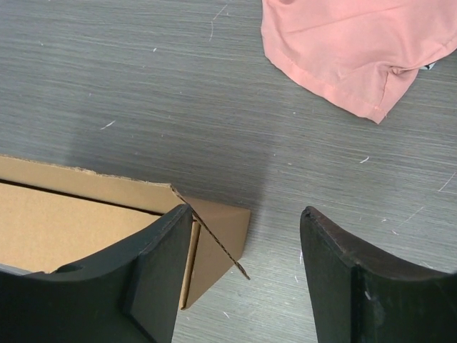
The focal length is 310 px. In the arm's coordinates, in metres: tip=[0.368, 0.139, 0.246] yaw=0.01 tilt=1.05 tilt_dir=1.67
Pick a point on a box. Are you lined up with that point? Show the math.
Box: pixel (40, 214)
Where the gripper would land if lowered vertically: (278, 222)
Error right in the image ≈ -0.154 m
Error up in the image ≈ 0.004 m
Image right, in the arm's axes = (cos(yaw), sin(yaw)) = (cos(0.01), sin(0.01)) = (1.000, 0.010)
Image up, in the arm's axes = (-sin(yaw), cos(yaw)) = (-0.010, 1.000)
Move = error right × image right + error up × image up = -0.154 × (1.000, 0.010) + 0.004 × (-0.010, 1.000) = (-0.154, 0.002) m
Target = tip + move = (0.368, 0.139) + (-0.154, 0.002) = (0.214, 0.141) m
Distance to move = √((-0.154)² + 0.002²) = 0.154 m
Lined up (within 0.02 m)? 0.154 ≥ 0.02, so no
